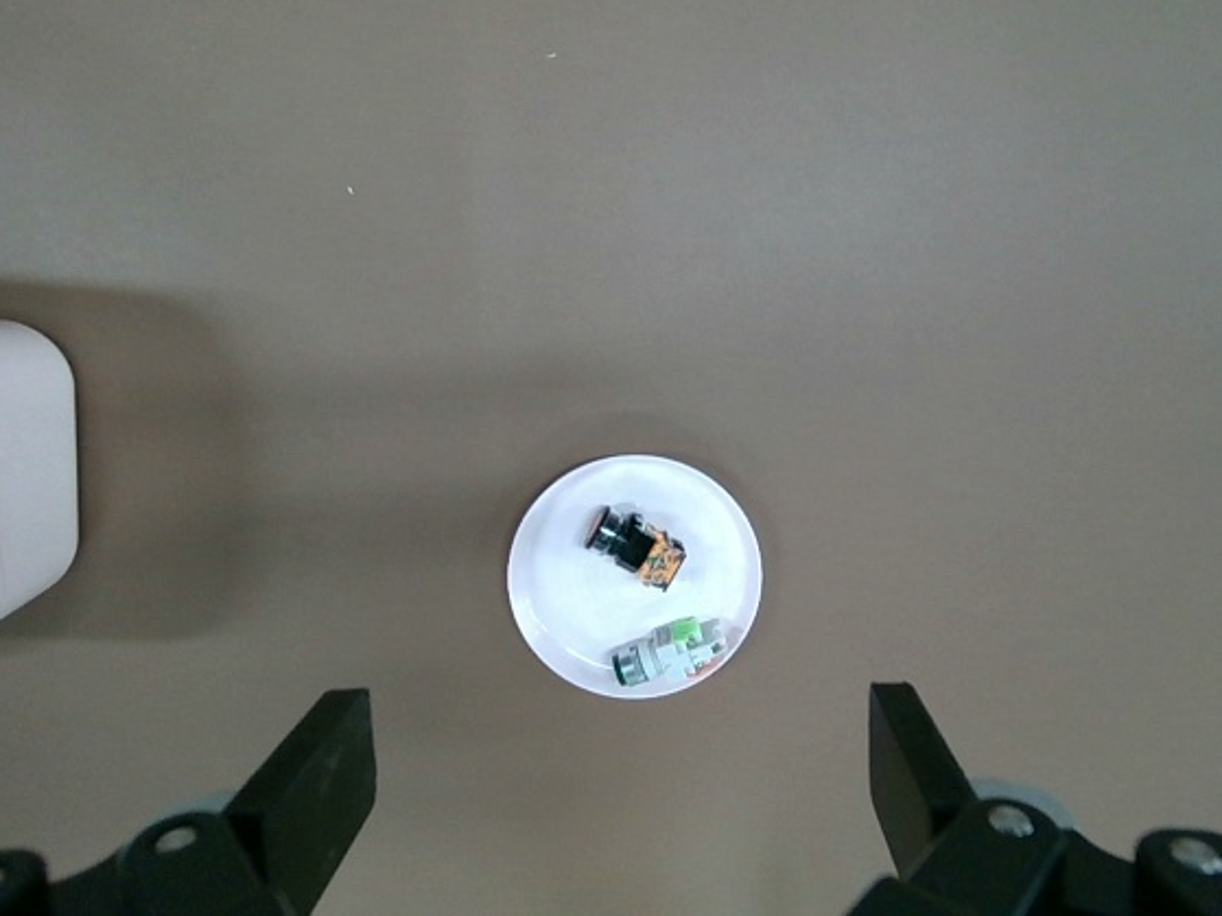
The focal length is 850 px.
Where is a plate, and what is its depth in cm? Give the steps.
Pixel: (576, 604)
Edge pixels: (508, 577), (761, 577)
Span in pixels = 761 − 508 = 253 px
True span ≈ 18.6 cm
Depth = focal length × true span / span in pixels = 850 × 18.6 / 253 = 62.5 cm
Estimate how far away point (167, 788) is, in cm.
64.2
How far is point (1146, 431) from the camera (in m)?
0.634
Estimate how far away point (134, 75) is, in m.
0.571
